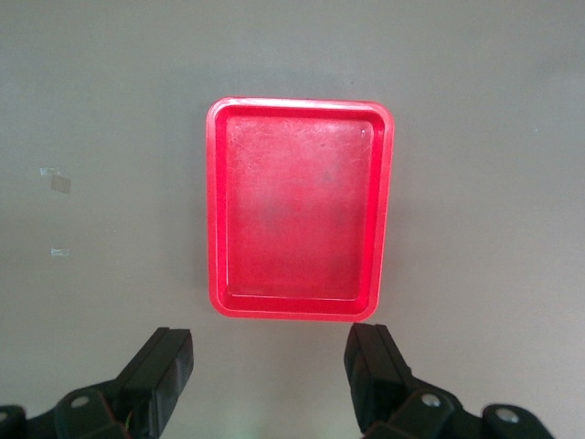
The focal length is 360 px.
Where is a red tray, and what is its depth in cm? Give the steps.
Position in the image: (299, 166)
Opposite edges: (293, 319), (301, 99)
Size in pixels = sqrt((301 - 293)^2 + (319 - 99)^2) = 220 px
Physical size: about 33.4 cm
Depth = focal length * physical size / size in pixels = 360 * 33.4 / 220 = 54.7 cm
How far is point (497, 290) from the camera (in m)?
0.576
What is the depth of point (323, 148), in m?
0.532
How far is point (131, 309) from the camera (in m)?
0.597
